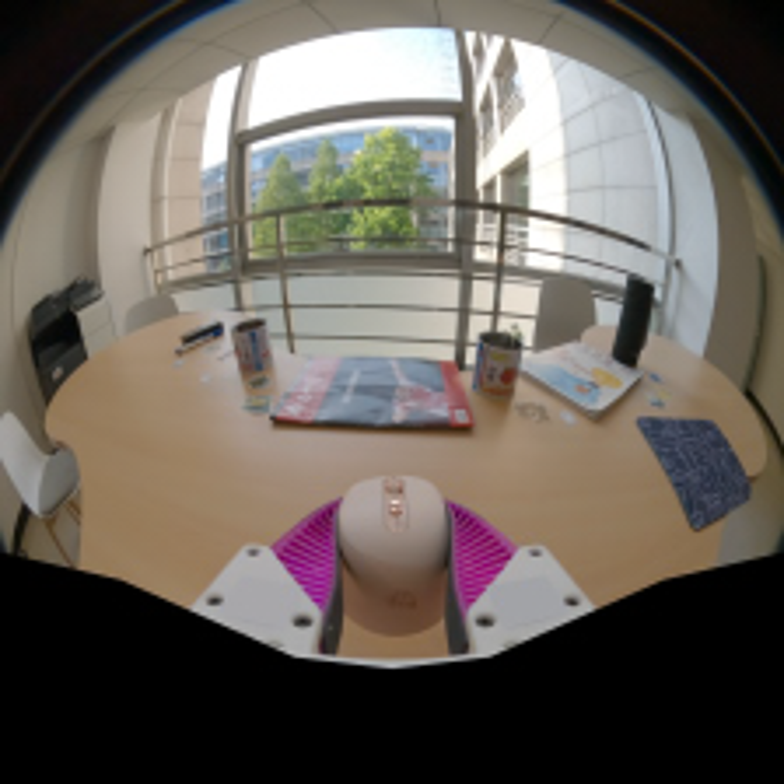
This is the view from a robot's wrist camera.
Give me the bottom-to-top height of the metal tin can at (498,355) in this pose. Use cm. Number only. 7.9
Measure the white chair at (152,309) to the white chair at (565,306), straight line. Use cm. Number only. 208.6
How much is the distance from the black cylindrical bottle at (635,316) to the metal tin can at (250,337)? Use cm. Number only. 82.1
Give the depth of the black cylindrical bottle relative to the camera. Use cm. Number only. 52.1
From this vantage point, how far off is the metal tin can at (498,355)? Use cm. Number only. 42.6
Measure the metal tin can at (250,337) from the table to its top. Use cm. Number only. 7.9
